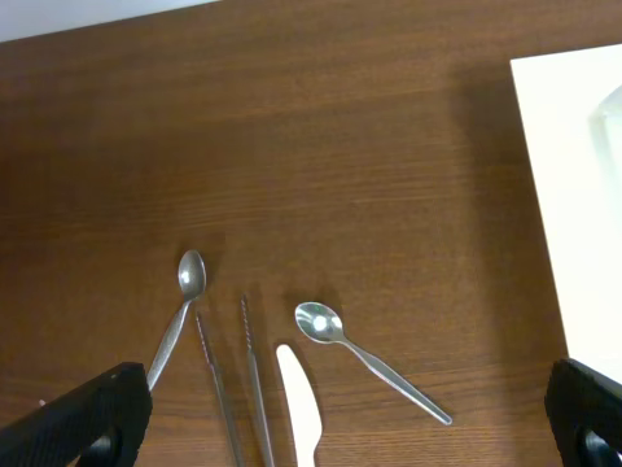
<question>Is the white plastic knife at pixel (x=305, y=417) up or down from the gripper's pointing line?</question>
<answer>Down.</answer>
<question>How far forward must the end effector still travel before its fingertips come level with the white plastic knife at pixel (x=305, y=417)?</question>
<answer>16 centimeters.</answer>
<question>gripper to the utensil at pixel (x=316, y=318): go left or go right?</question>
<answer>Left.</answer>
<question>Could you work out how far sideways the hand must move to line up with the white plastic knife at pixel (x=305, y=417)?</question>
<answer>4 centimeters left.</answer>
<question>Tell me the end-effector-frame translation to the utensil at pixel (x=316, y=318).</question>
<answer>3 centimeters left, 13 centimeters down and 20 centimeters forward.</answer>
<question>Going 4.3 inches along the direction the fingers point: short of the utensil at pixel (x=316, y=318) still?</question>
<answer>Yes.</answer>
